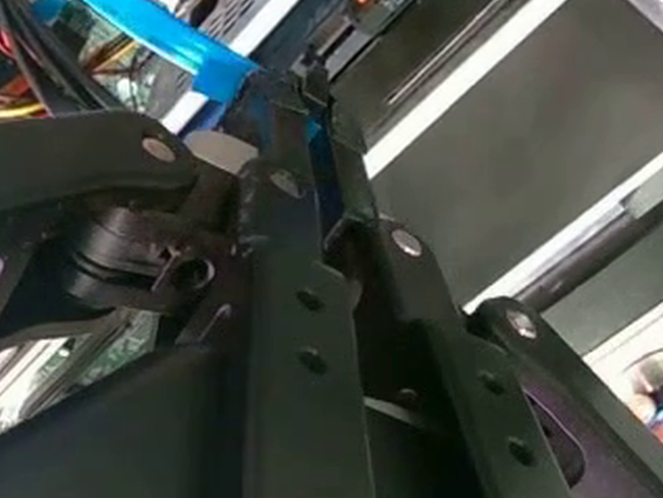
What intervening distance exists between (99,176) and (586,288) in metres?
0.124

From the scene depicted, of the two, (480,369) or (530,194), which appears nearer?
(480,369)

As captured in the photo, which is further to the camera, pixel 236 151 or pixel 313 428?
pixel 236 151

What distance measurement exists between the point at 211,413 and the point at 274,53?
116 mm

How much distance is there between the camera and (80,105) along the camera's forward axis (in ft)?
0.814

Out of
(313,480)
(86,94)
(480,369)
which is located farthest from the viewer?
(86,94)

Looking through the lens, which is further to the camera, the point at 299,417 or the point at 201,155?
the point at 201,155

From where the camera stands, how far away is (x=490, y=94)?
0.284m

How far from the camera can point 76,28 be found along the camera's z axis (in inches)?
11.63

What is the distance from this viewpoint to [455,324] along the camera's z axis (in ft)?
0.377

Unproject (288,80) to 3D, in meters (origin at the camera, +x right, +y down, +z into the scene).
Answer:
(-0.008, -0.031, 0.150)

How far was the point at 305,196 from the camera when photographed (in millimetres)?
117

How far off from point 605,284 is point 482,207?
6.4cm

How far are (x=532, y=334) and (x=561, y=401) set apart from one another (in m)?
0.012

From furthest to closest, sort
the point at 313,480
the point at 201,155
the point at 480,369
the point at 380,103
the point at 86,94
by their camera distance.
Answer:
the point at 86,94 → the point at 380,103 → the point at 201,155 → the point at 480,369 → the point at 313,480

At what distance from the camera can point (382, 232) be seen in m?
0.128

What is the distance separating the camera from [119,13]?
16.0 cm

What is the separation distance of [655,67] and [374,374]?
0.456 feet

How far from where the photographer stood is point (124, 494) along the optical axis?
6.7 centimetres

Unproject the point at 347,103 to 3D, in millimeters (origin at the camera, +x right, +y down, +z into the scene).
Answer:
(3, -32, 181)

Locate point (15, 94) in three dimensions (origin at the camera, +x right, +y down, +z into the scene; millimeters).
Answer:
(-102, -50, 257)

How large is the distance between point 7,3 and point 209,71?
0.116 meters

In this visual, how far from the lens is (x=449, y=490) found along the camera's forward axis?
0.086 metres
